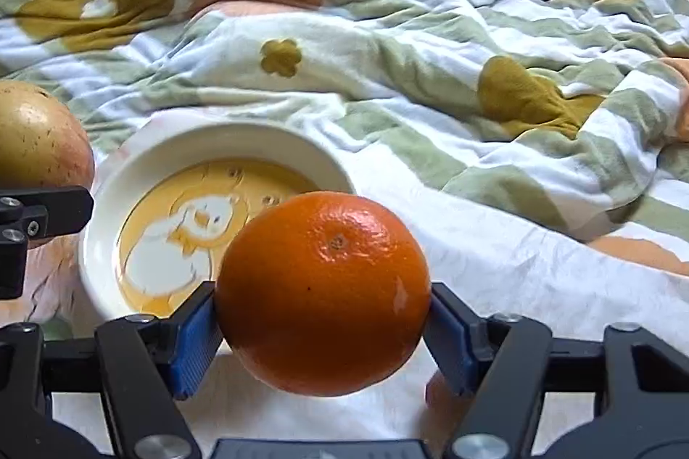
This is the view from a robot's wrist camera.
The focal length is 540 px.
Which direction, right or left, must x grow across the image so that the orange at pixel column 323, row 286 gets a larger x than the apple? right
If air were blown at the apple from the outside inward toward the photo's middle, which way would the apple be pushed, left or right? right
